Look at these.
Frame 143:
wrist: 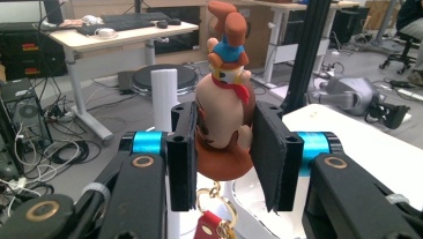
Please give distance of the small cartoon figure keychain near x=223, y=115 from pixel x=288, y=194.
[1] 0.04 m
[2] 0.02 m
[1] 0.04 m
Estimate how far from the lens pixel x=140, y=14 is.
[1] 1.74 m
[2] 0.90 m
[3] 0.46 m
[1] 1.74 m
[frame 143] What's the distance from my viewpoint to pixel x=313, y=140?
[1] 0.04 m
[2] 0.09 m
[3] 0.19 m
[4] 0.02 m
[2] 0.09 m
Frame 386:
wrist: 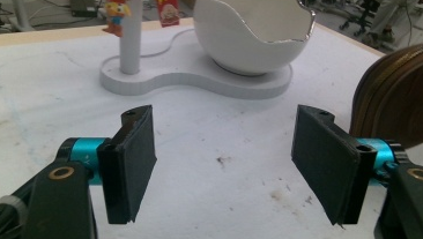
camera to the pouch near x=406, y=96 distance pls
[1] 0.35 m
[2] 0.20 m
[2] 0.20 m
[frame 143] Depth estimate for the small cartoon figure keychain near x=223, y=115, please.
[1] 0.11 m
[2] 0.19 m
[1] 0.11 m
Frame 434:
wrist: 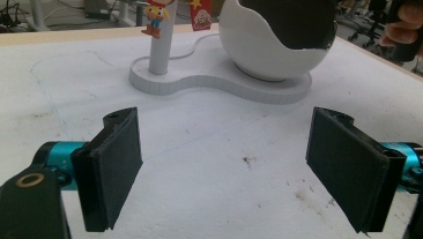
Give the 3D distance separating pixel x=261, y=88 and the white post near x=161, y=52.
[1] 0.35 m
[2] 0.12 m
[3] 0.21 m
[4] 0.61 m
[2] 0.12 m
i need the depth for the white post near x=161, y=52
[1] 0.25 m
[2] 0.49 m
[1] 0.25 m
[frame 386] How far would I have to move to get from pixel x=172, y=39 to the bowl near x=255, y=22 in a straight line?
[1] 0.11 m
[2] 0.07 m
[1] 0.11 m
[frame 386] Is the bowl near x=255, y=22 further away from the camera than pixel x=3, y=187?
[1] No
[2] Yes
[2] Yes
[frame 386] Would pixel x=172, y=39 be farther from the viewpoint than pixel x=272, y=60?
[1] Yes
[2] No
[1] Yes
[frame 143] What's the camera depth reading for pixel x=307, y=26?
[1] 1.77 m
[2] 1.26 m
[2] 1.26 m
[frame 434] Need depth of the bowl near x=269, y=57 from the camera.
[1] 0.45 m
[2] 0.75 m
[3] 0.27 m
[3] 0.27 m
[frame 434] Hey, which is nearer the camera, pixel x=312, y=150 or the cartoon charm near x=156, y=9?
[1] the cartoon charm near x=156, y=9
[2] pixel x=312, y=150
[2] pixel x=312, y=150
